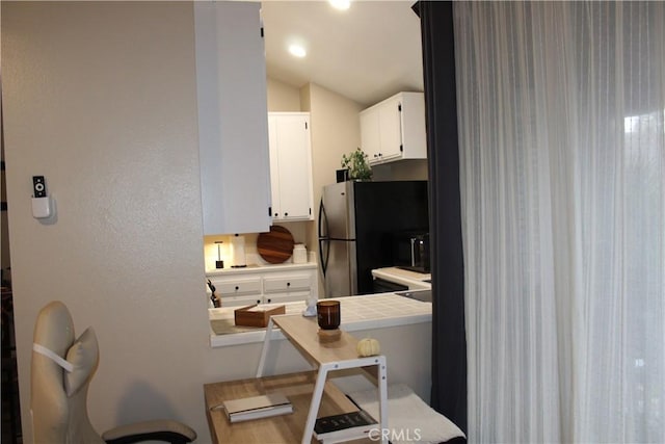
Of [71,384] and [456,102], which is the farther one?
[456,102]

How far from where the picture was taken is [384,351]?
7.64 ft

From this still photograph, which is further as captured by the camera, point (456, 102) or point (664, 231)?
point (456, 102)

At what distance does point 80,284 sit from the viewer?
2002 mm

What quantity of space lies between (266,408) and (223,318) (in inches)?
31.9

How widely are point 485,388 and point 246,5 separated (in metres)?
1.98

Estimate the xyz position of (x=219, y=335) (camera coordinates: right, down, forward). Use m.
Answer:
(-0.49, 0.49, 2.16)

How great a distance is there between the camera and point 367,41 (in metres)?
3.73

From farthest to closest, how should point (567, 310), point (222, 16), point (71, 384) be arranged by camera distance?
1. point (222, 16)
2. point (567, 310)
3. point (71, 384)

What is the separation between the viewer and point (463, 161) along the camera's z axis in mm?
2266

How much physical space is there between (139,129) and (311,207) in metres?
2.99

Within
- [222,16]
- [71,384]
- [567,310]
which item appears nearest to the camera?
[71,384]

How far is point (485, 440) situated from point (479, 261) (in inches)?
30.6

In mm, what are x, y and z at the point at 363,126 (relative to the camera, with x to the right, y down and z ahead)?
(307, -958, 4980)

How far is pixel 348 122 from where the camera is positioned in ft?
16.6

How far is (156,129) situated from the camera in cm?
208

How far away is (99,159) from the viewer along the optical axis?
2016 millimetres

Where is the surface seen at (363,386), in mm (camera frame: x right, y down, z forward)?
(141, 754, 2283)

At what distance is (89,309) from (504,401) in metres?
1.74

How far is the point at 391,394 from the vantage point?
2.15 m

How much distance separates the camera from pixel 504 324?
80.7 inches

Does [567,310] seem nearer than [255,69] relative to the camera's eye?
Yes

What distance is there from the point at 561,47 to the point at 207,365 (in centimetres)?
184
